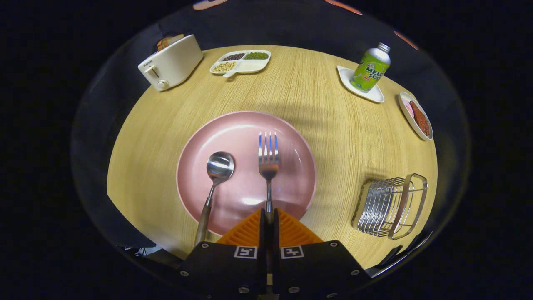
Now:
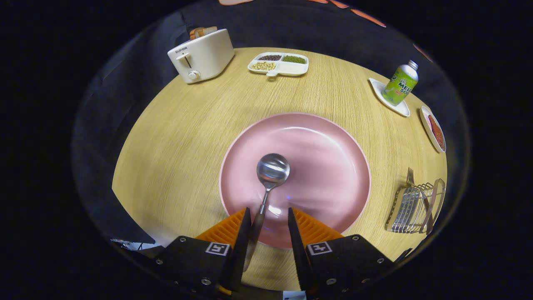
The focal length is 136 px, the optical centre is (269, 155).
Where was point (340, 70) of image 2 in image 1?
[305, 61]
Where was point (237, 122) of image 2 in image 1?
[195, 125]
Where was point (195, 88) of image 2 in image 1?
[165, 95]
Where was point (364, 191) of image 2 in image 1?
[309, 184]
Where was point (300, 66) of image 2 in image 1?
[261, 62]
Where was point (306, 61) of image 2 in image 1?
[268, 56]
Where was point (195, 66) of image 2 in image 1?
[162, 75]
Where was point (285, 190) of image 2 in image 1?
[232, 185]
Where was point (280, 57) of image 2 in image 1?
[243, 55]
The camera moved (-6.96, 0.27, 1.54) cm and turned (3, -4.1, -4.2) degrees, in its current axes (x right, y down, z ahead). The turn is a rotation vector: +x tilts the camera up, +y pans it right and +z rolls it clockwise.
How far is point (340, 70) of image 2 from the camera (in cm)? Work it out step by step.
Match in image 1: (305, 61)
Lens distortion: too large to triangulate
Estimated depth ≈ 31.2 cm
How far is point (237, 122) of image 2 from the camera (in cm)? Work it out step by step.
Match in image 1: (195, 125)
Lens distortion: too large to triangulate
Estimated depth ≈ 24.3 cm
